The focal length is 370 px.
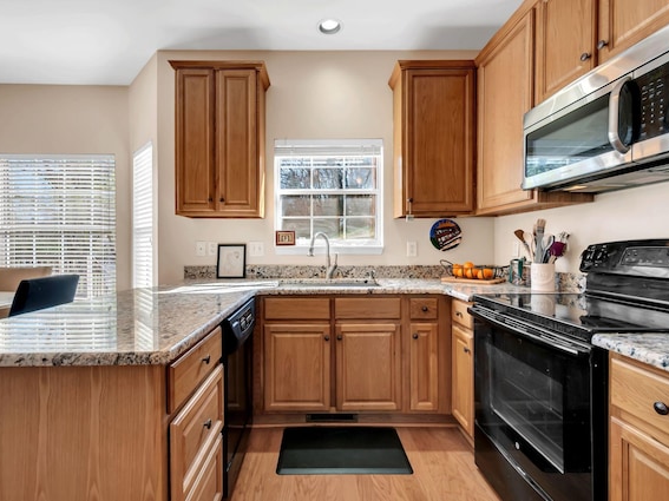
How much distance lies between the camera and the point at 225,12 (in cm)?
247

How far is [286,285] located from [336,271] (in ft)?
1.63

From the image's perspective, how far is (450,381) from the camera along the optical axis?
7.52 feet

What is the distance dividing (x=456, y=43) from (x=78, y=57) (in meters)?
3.01

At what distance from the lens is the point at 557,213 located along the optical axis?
2.25 m

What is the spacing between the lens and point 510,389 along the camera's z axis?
1574 millimetres

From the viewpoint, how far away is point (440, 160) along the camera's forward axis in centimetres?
258

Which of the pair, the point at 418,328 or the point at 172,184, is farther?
the point at 172,184

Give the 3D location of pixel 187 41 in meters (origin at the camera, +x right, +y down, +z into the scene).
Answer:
(-1.13, -1.60, 2.80)

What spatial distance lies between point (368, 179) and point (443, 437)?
1911 millimetres

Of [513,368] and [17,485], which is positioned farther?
[513,368]

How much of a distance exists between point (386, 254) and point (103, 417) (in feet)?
7.54

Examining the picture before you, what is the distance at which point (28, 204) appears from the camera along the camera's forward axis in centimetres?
337

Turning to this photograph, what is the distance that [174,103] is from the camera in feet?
9.28

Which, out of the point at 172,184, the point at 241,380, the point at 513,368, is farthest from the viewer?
the point at 172,184

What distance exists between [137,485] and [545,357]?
132cm

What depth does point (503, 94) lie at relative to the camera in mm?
2225

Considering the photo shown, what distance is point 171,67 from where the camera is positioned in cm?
277

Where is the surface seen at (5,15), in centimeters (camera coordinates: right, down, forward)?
(-227, -161, 248)

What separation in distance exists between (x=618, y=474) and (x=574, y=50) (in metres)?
1.66

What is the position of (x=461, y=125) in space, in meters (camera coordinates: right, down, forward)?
(0.88, -0.86, 2.57)

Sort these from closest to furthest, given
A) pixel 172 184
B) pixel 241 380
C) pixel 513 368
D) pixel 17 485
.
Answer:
1. pixel 17 485
2. pixel 513 368
3. pixel 241 380
4. pixel 172 184

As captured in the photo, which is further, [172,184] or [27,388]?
[172,184]
